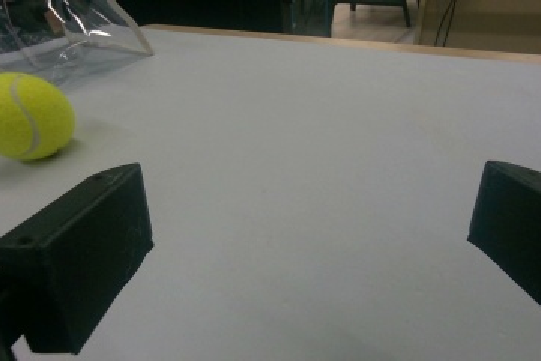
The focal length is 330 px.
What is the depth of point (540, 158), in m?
0.214
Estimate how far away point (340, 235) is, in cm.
17.9
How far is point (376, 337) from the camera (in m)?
0.133
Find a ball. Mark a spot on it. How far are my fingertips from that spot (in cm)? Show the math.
Where the fingertips would meet: at (312, 199), depth ≈ 11.2 cm
Ball: at (20, 115), depth ≈ 22.8 cm
Forward = object depth − fingertip depth = 22.8 − 11.2 = 11.6 cm
Right of the fingertips ≈ -19.6 cm
Down from the fingertips ≈ -5.2 cm
Distance = √(forward² + right² + down²) = √(11.6² + (-19.6)² + (-5.2)²) = 23.4 cm
